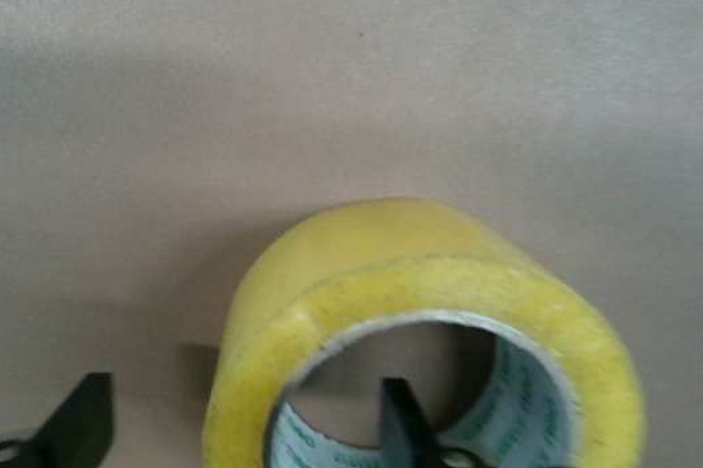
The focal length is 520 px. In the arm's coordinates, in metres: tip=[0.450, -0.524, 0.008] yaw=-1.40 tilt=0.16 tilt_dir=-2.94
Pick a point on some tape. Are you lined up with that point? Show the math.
Tape: at (360, 269)
Spot straight below the gripper: (247, 411)
Gap right in the image ≈ 0.028 m
Gap up in the image ≈ 0.062 m
Image right, in the arm's axes = (cos(yaw), sin(yaw)) = (cos(-1.40), sin(-1.40)) = (0.170, -0.985)
Image up, in the arm's axes = (-sin(yaw), cos(yaw)) = (0.985, 0.170)
Move = gap right * image right + gap up * image up = 0.028 * (0.170, -0.985) + 0.062 * (0.985, 0.170) = (0.066, -0.017) m
Target = tip + move = (0.450, -0.524) + (0.066, -0.017) = (0.516, -0.541) m
Distance to move = sqrt(0.066^2 + (-0.017)^2) = 0.068 m
Lined up (within 0.02 m)? 0.068 >= 0.02, so no
